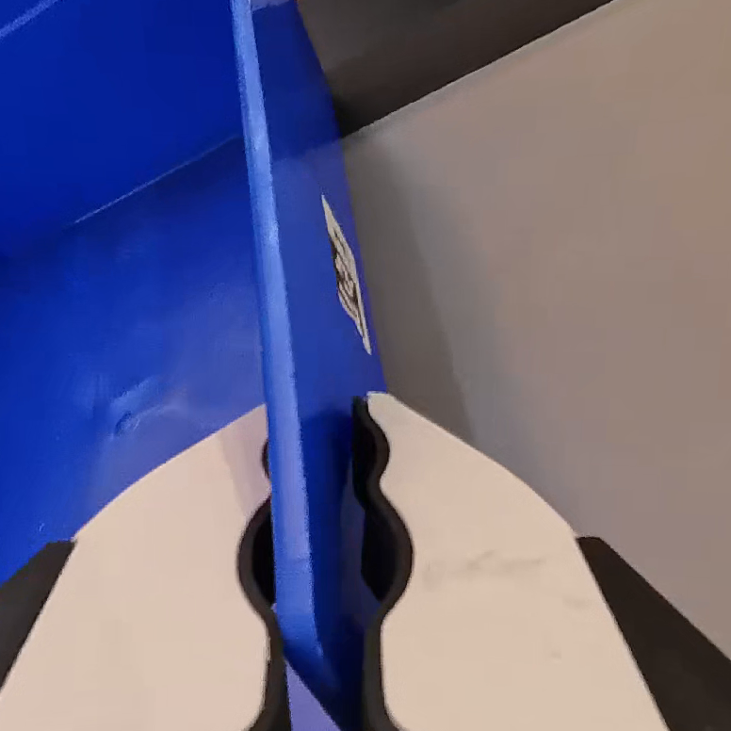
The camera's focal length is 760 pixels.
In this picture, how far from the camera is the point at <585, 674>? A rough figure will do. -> 7 cm.
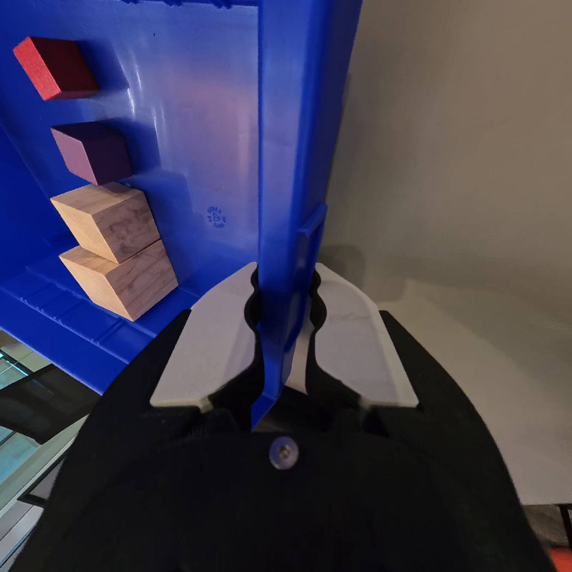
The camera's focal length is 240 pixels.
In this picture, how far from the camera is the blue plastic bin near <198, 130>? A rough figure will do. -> 12 cm.
